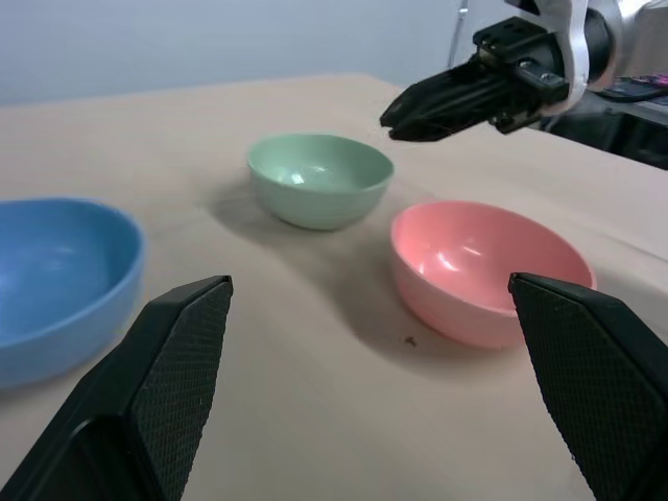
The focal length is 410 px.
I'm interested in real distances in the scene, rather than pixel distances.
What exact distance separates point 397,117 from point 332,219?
0.11 meters

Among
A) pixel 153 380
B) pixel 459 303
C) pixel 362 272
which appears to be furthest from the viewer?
pixel 362 272

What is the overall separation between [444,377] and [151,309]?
211mm

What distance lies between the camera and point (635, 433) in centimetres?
6.1

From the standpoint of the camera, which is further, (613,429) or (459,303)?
(459,303)

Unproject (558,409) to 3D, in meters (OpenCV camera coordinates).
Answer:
(0.044, 0.031, 0.080)

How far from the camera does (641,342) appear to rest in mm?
65

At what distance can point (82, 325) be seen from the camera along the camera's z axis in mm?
204

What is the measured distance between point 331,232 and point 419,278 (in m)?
0.13

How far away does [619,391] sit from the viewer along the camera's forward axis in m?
0.06

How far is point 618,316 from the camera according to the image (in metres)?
0.07

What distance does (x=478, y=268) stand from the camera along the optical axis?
0.33 meters

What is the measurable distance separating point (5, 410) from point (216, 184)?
0.27m

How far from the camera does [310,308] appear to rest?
0.941ft

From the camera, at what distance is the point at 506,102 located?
9.88 inches

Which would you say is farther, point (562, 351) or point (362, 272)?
point (362, 272)

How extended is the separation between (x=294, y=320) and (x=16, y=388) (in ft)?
0.51

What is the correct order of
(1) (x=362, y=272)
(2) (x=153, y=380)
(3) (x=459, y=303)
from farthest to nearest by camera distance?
1. (1) (x=362, y=272)
2. (3) (x=459, y=303)
3. (2) (x=153, y=380)

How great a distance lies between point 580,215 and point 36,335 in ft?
1.66

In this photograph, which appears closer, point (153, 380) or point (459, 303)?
point (153, 380)

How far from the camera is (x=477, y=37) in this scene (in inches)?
10.18

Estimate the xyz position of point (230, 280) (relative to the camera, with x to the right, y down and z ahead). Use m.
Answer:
(-0.025, 0.007, 0.100)

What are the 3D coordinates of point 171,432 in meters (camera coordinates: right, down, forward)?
(-0.026, 0.029, 0.066)
